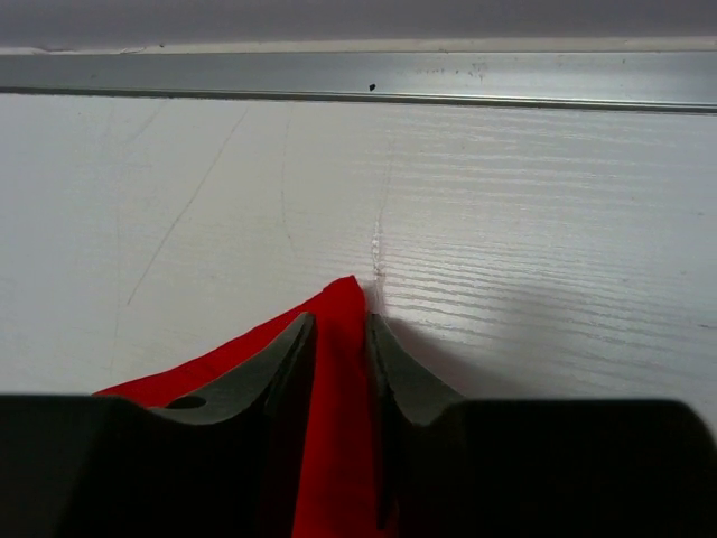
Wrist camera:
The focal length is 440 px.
Give the depth of the point at column 552, row 161 relative to the camera. In millimetres, please. Just the number.
Answer:
146
Give the depth of the point at column 689, row 239 relative to the camera. In millimetres, please. Just the number.
Answer:
131
Give the depth of the point at column 419, row 172 relative to the camera. In millimetres, please. Just the number.
Answer:
161
Give the depth of the point at column 309, row 194 relative to the camera. In millimetres, please. Just the number.
Answer:
175
